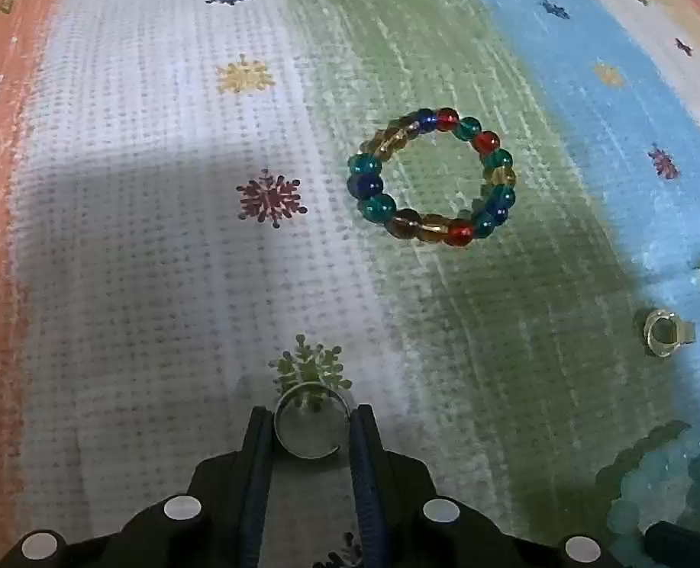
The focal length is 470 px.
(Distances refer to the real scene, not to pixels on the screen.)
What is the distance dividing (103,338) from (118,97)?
0.323 ft

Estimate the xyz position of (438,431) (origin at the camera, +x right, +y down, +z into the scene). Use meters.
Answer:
(0.025, 0.041, 0.126)

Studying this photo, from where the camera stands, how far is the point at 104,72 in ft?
0.53

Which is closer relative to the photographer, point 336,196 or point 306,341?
point 306,341

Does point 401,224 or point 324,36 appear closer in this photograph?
point 401,224

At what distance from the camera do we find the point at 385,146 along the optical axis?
0.17 m

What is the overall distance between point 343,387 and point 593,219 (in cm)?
12.0

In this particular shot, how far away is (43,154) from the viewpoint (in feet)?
0.47

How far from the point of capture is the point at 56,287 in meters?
0.13

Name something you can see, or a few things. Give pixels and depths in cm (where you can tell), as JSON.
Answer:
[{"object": "small gold ring", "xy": [662, 331]}, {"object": "silver ring", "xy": [311, 430]}, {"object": "multicoloured bead bracelet", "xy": [431, 176]}, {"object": "striped cloth", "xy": [148, 262], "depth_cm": 13.4}]

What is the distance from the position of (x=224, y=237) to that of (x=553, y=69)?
18.3 centimetres

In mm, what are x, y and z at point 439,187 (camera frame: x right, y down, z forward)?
(32, -34, 161)

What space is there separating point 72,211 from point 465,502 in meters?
0.15

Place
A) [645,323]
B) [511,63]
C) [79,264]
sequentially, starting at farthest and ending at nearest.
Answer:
1. [511,63]
2. [645,323]
3. [79,264]

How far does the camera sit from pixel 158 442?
113 millimetres

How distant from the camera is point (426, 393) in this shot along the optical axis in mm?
131

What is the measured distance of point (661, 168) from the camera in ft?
0.62

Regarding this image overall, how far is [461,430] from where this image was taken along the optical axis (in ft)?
0.42
